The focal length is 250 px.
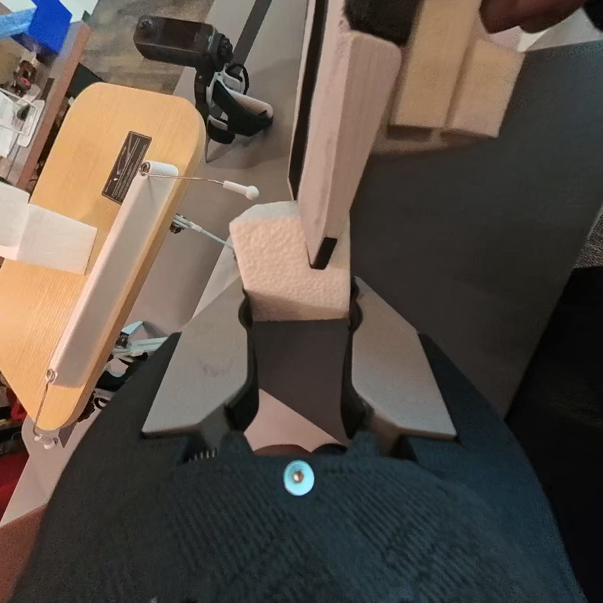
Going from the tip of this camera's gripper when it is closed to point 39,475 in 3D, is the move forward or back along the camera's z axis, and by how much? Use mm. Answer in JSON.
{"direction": "forward", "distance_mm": 397}

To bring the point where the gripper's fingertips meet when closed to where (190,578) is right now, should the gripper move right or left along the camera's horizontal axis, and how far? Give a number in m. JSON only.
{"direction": "left", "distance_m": 0.017}

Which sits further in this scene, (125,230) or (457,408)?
(125,230)

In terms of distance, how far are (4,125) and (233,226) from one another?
6.438 ft

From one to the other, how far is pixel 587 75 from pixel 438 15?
0.982ft

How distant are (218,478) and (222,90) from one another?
1.549ft

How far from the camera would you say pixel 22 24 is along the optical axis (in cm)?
108.8

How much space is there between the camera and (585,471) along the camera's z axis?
0.543ft

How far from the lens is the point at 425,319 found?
0.849ft

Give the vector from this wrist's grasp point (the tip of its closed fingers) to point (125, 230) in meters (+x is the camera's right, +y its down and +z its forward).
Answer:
(-0.143, -0.043, 0.053)

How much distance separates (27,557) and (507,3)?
86.0cm

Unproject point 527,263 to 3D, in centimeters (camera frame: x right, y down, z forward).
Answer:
(20.1, -3.4, 22.5)

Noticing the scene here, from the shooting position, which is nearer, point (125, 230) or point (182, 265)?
point (125, 230)

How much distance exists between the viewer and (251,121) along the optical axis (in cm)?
39.0

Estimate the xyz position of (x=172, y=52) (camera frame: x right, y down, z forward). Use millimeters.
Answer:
(-167, -322, 328)

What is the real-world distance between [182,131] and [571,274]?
1.162ft

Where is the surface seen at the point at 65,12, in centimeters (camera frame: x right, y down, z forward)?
(-106.9, -130.8, 114.6)

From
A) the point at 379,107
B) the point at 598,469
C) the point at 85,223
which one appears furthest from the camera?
the point at 85,223

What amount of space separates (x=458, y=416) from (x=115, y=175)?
1.095 feet

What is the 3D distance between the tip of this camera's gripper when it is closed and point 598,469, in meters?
0.225

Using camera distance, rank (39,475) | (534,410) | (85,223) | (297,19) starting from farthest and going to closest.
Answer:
1. (39,475)
2. (297,19)
3. (85,223)
4. (534,410)

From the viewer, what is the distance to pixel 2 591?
0.401 meters

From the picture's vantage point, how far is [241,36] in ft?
1.621

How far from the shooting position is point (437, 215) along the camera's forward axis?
0.887ft

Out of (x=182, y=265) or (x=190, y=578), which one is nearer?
(x=190, y=578)

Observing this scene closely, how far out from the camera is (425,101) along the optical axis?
0.072 m

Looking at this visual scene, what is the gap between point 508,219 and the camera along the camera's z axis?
237 millimetres
